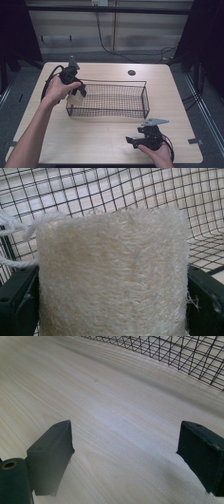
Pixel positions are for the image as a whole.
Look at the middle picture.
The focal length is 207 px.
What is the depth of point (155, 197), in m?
0.241
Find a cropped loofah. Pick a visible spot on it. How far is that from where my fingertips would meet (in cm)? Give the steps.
Where the fingertips would meet: at (105, 277), depth ≈ 11.4 cm
Cropped loofah: at (113, 292), depth ≈ 6.6 cm
Forward = object depth − fingertip depth = 6.6 − 11.4 = -4.8 cm
Right of the fingertips ≈ -0.1 cm
Down from the fingertips ≈ 0.2 cm
Straight-line distance = √(forward² + right² + down²) = √((-4.8)² + (-0.1)² + 0.2²) = 4.8 cm
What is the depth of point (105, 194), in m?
0.225
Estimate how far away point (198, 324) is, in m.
0.077
